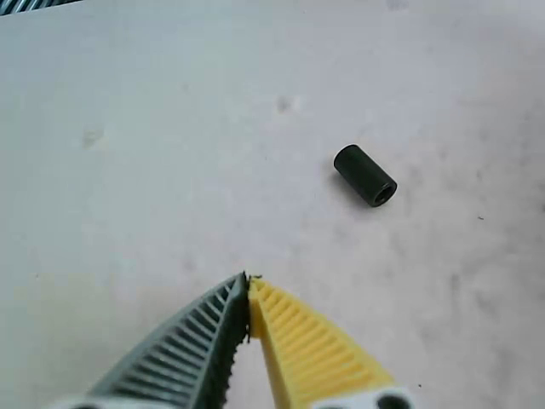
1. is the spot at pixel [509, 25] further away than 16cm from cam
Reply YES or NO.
YES
